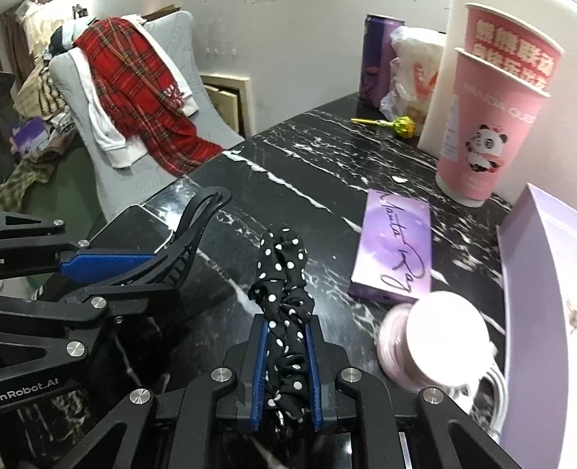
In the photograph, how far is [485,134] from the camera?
157 mm

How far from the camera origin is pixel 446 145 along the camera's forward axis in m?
0.202

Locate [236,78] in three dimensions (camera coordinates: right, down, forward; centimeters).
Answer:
(-16.6, -51.0, 76.2)

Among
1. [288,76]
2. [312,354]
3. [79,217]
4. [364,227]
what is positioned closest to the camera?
[312,354]

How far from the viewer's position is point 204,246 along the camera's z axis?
190mm

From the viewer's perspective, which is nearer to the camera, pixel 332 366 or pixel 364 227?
pixel 332 366

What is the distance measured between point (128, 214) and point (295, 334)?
18.5cm

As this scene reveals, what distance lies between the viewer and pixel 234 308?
15.7cm

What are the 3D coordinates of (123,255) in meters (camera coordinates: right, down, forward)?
(-0.090, 0.010, 0.127)

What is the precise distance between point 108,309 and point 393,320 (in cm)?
14.5

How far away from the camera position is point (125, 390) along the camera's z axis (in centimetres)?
11.8

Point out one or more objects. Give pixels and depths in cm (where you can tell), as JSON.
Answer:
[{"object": "open lilac box", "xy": [576, 324]}, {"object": "pink round compact", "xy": [445, 341], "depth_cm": 10.6}, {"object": "black polka-dot scrunchie", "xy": [283, 293], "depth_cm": 11.5}, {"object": "clip", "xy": [200, 219], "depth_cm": 13.9}, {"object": "purple flat case", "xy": [397, 250], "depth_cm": 16.3}]

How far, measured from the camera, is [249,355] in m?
0.087

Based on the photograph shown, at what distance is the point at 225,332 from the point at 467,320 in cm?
13.5

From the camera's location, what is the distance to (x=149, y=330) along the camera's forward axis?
5.75 inches

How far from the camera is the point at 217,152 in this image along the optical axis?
747 millimetres

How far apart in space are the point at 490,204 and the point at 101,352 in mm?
360

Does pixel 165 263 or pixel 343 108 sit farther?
pixel 343 108
